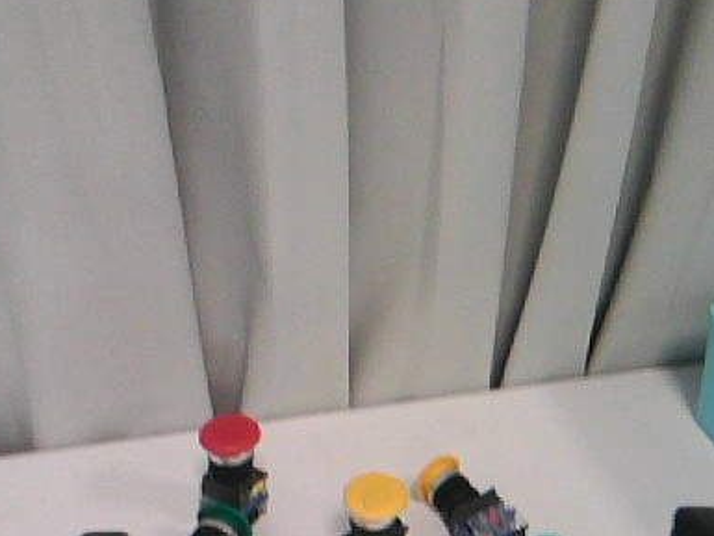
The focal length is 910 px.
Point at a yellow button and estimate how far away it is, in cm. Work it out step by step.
Pixel: (377, 496)
Endpoints: (345, 498), (408, 498)
Span in the image = 408 - 345 = 63 px
Actual span: about 3.7 cm
Depth = focal length * actual span / span in the image = 910 * 3.7 / 63 = 53.4 cm
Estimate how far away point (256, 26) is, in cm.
50.2
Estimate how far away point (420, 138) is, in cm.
58.8
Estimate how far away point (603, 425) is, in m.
0.713
